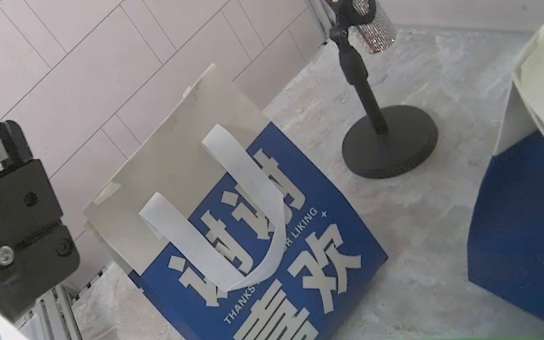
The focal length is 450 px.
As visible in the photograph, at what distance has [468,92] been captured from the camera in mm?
669

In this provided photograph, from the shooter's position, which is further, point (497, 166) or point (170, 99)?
point (170, 99)

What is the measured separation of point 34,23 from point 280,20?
474 mm

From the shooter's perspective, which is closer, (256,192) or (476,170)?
(256,192)

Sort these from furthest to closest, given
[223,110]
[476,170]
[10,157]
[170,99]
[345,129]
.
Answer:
1. [170,99]
2. [345,129]
3. [476,170]
4. [223,110]
5. [10,157]

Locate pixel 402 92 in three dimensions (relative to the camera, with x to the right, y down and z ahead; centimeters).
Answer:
(17.9, -10.7, 73.1)

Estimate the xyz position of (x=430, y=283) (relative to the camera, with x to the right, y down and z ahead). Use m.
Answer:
(0.150, 0.106, 0.523)

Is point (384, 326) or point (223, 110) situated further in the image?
point (384, 326)

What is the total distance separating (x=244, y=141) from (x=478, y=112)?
13.24 inches

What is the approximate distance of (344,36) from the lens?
55.4 cm

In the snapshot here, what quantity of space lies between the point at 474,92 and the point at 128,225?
48.4 centimetres

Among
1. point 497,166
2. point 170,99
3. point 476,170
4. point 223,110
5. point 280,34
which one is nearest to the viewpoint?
point 497,166

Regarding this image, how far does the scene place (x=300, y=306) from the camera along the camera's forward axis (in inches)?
18.24

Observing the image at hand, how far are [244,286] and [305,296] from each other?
64 mm

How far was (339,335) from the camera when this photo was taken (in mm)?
519

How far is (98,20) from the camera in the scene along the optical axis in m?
0.705

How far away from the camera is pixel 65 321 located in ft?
2.360

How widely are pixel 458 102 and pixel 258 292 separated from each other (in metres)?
0.384

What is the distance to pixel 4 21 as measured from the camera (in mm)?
619

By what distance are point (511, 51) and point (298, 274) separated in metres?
0.421

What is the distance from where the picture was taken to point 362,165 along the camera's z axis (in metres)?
0.645

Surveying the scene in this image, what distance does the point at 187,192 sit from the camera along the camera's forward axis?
42.1cm

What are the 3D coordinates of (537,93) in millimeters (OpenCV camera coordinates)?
(134, -39, 285)
